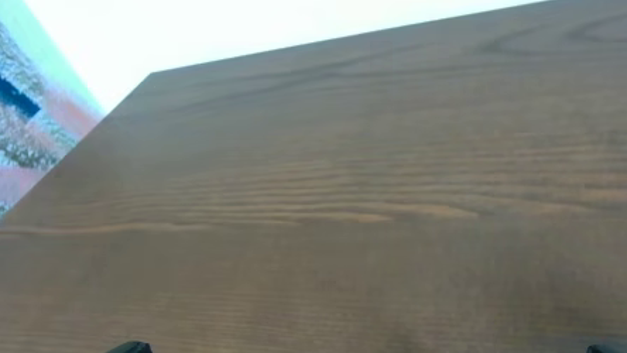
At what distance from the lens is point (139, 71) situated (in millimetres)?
760

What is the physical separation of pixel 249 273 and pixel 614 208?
0.820 feet

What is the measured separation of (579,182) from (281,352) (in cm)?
22.6

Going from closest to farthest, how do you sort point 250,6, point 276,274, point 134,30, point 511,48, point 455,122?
1. point 276,274
2. point 455,122
3. point 511,48
4. point 250,6
5. point 134,30

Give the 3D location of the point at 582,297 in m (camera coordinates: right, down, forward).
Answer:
(0.147, 0.066, 0.233)

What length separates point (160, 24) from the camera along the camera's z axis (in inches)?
27.40

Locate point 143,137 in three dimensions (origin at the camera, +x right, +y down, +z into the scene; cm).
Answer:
(-20.1, -4.5, 57.4)

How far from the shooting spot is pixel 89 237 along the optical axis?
0.441 meters

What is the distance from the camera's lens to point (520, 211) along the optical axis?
0.965ft

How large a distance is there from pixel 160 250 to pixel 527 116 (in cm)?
32.4

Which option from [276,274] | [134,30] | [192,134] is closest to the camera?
[276,274]

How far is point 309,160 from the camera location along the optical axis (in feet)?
1.383

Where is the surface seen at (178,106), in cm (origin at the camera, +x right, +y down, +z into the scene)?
(-17.0, -8.8, 61.4)

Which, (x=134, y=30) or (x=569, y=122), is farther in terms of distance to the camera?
(x=134, y=30)

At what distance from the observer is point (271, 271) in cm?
32.8

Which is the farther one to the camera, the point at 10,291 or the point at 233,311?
the point at 10,291

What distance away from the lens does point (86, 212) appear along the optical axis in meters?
0.478

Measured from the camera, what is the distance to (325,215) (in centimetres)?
35.7

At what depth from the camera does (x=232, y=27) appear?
0.667m

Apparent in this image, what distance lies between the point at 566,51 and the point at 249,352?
391 mm

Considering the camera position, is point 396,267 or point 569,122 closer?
point 396,267

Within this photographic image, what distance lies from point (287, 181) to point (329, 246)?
0.319 ft

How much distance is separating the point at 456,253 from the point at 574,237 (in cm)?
7.2
